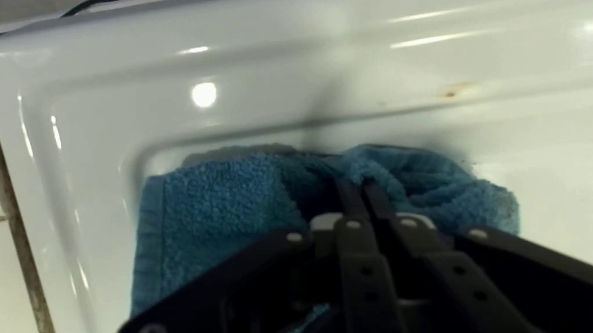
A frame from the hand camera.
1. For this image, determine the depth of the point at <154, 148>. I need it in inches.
7.1
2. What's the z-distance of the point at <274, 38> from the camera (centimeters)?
16.0
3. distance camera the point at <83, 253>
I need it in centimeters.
18.8
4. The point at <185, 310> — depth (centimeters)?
9.2
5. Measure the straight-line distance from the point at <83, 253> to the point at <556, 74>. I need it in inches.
8.2
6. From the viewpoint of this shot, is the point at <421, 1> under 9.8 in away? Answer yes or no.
Yes
